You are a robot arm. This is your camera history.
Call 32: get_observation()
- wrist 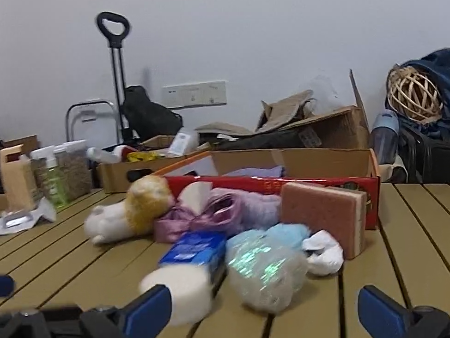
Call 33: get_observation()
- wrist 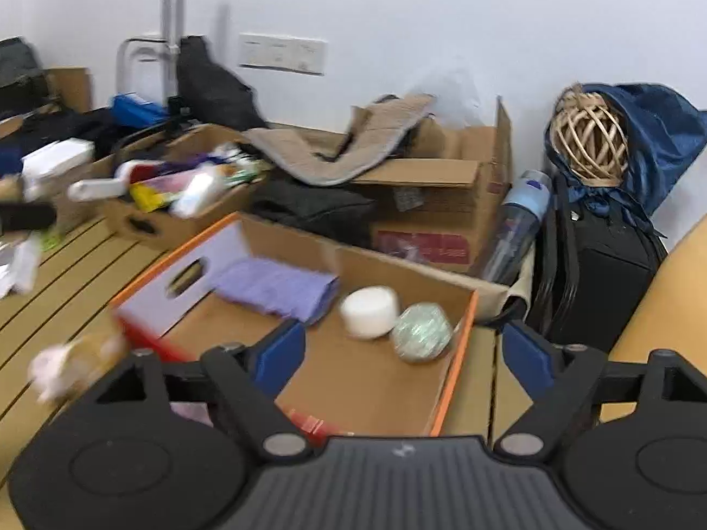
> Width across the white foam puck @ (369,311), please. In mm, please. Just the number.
64
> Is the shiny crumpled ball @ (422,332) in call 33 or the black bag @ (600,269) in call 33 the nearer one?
shiny crumpled ball
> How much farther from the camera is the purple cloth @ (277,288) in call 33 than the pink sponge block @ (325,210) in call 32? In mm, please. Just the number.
79
